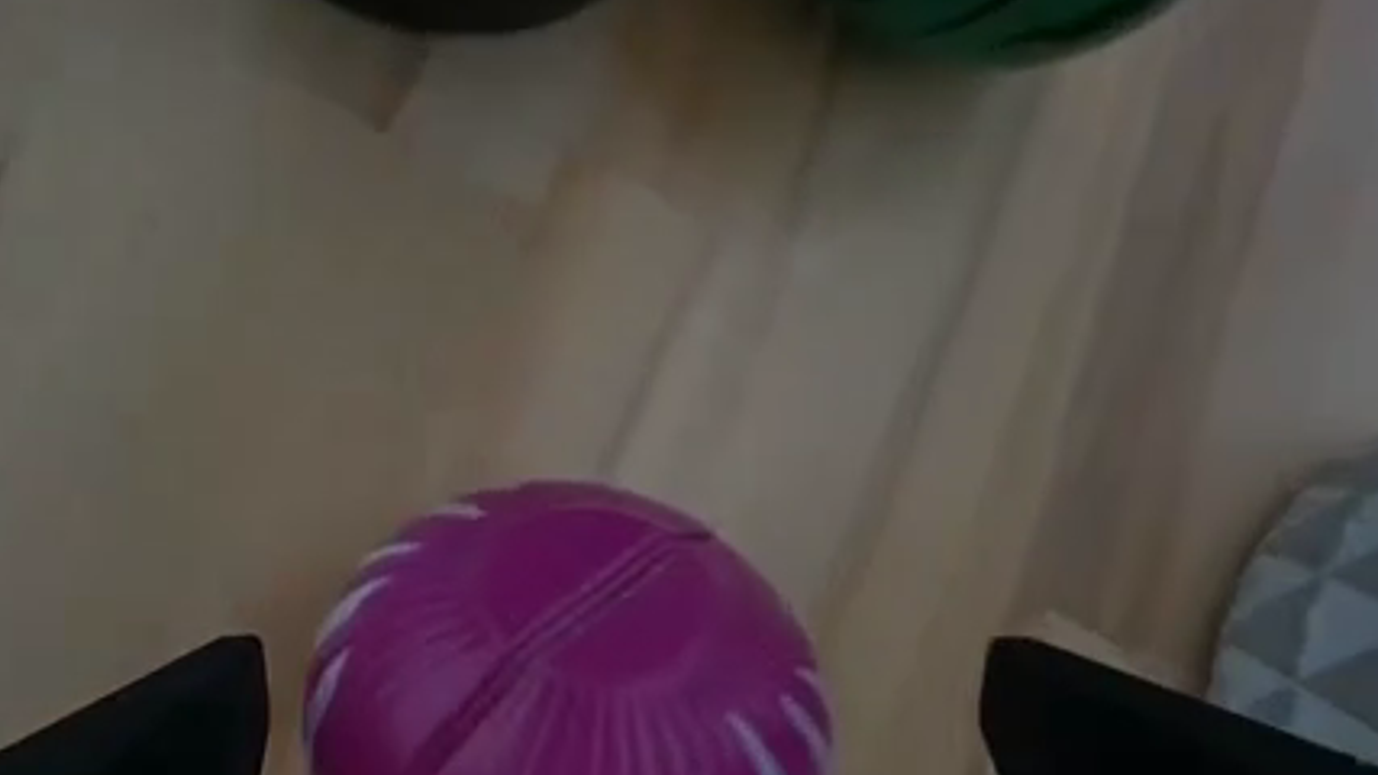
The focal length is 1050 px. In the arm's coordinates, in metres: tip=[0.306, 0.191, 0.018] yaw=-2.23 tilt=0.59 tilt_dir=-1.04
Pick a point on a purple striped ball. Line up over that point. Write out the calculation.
Purple striped ball: pixel (569, 728)
Where the gripper would land: (633, 700)
Offset right in the picture ≈ -0.010 m
Offset up in the picture ≈ -0.002 m
Picture right, in the arm's axes = (cos(yaw), sin(yaw)) = (cos(-2.23), sin(-2.23)) = (-0.612, -0.790)
Picture up, in the arm's axes = (-sin(yaw), cos(yaw)) = (0.790, -0.612)
Move = offset right × picture right + offset up × picture up = -0.010 × (-0.612, -0.790) + (-0.002) × (0.790, -0.612) = (0.005, 0.009) m
Goal = tip + move = (0.306, 0.191) + (0.005, 0.009) = (0.311, 0.200) m
Distance to move = √(0.005² + 0.009²) = 0.010 m
Lined up before the move (within 0.02 m)? 0.010 < 0.02, so yes
